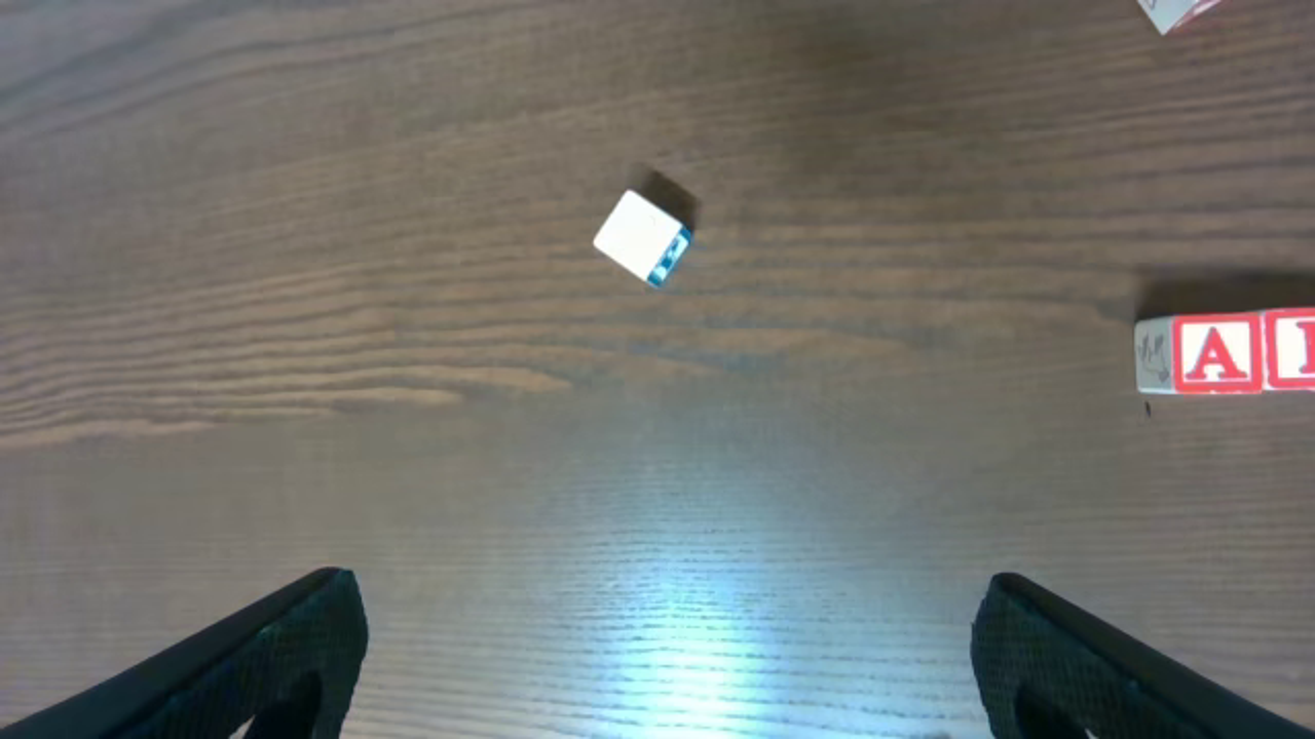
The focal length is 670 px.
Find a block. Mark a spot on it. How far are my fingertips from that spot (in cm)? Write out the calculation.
Where the fingertips would meet: pixel (655, 607), depth ~ 9.5 cm
Block: pixel (642, 237), depth ~ 29.6 cm
Forward = object depth - fingertip depth = 29.6 - 9.5 = 20.1 cm
Right of the fingertips ~ -0.8 cm
Down from the fingertips ~ -9.3 cm
Distance = sqrt(forward**2 + right**2 + down**2) = sqrt(20.1**2 + (-0.8)**2 + (-9.3)**2) = 22.2 cm
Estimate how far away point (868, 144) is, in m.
0.306
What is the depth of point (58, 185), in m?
0.405
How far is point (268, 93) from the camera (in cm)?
37.4
